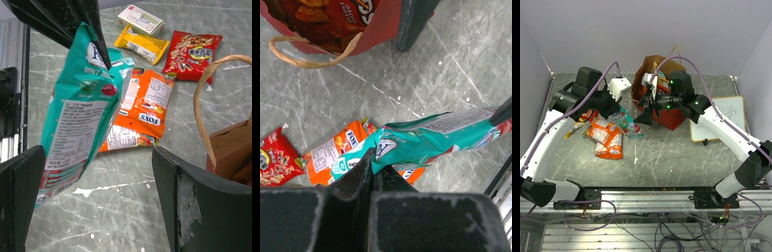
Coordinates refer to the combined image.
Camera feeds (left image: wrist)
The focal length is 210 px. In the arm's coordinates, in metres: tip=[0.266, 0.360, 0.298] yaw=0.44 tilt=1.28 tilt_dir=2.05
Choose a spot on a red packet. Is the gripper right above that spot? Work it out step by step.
Red packet: at (195, 50)
Going straight down, the gripper lands at: (123, 188)
Error right in the image ~ 0.175 m
Error up in the image ~ 0.301 m
Image right, in the arm's axes = (cos(yaw), sin(yaw)) = (cos(0.44), sin(0.44)) = (0.905, 0.426)
Image up, in the arm's axes = (-sin(yaw), cos(yaw)) = (-0.426, 0.905)
Move = error right * image right + error up * image up = 0.175 * (0.905, 0.426) + 0.301 * (-0.426, 0.905) = (0.030, 0.347) m
Goal = tip + move = (0.266, 0.360) + (0.030, 0.347) = (0.296, 0.707) m
Distance to move = sqrt(0.030**2 + 0.347**2) = 0.348 m
Lined up (within 0.02 m)? 0.348 >= 0.02, so no
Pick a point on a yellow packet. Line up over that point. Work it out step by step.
Yellow packet: at (141, 44)
Going straight down, the gripper lands at: (123, 188)
Error right in the image ~ 0.052 m
Error up in the image ~ 0.335 m
Image right, in the arm's axes = (cos(yaw), sin(yaw)) = (cos(0.44), sin(0.44)) = (0.905, 0.426)
Image up, in the arm's axes = (-sin(yaw), cos(yaw)) = (-0.426, 0.905)
Move = error right * image right + error up * image up = 0.052 * (0.905, 0.426) + 0.335 * (-0.426, 0.905) = (-0.096, 0.325) m
Goal = tip + move = (0.266, 0.360) + (-0.096, 0.325) = (0.170, 0.685) m
Distance to move = sqrt((-0.096)**2 + 0.325**2) = 0.339 m
Lined up to begin with (within 0.02 m)? 0.339 >= 0.02, so no
